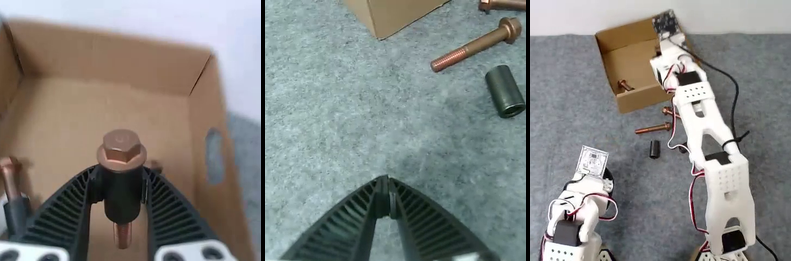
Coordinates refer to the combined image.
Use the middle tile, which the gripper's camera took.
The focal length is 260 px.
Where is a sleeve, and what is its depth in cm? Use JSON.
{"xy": [504, 91], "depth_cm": 18.0}
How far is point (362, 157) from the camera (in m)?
0.185
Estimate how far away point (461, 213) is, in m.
0.163
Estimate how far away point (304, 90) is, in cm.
21.6
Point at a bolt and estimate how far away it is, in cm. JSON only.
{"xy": [477, 44], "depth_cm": 20.5}
